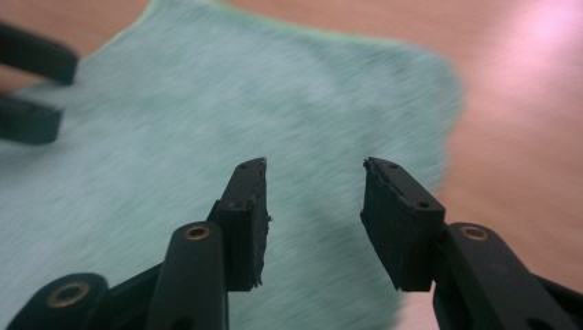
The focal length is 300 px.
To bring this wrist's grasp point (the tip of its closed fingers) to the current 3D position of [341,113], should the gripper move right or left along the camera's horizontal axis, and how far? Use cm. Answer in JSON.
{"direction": "right", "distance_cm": 2.0}

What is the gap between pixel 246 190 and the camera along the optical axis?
7.9 cm

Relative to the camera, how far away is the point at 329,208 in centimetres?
12.0

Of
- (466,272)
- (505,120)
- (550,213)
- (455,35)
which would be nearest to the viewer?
(466,272)

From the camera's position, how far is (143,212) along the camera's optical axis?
0.460ft

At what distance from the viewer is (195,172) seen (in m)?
0.15

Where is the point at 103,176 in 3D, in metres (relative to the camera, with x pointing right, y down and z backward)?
(-0.096, 0.006, -0.153)

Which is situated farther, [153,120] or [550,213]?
[153,120]

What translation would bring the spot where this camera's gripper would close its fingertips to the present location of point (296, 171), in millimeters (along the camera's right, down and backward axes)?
(-6, -3, -38)

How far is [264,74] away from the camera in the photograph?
0.20 m

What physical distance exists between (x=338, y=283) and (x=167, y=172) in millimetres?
104

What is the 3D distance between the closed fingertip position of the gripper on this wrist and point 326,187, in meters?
0.02

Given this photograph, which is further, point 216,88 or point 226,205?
point 216,88

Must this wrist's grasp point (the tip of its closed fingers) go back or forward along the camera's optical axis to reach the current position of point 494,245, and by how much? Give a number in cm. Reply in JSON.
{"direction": "back", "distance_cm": 5.3}

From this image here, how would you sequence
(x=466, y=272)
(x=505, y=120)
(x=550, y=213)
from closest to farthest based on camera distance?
(x=466, y=272)
(x=550, y=213)
(x=505, y=120)

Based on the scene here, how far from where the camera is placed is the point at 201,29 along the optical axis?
22.9 centimetres

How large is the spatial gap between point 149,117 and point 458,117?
178mm

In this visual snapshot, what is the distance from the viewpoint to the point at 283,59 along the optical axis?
0.20 metres

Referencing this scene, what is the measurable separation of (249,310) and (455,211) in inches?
3.90

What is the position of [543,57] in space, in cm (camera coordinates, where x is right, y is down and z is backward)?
(16.6, -7.1, -19.5)

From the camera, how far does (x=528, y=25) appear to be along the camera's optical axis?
216 millimetres

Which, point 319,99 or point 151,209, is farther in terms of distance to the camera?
point 319,99

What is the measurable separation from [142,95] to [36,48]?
0.06m

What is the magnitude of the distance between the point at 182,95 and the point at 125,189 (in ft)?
0.23

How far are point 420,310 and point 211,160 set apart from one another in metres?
0.12

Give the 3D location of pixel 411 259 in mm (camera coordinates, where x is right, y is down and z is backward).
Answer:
(27, 21, -67)

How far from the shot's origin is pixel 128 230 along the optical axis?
0.14 meters
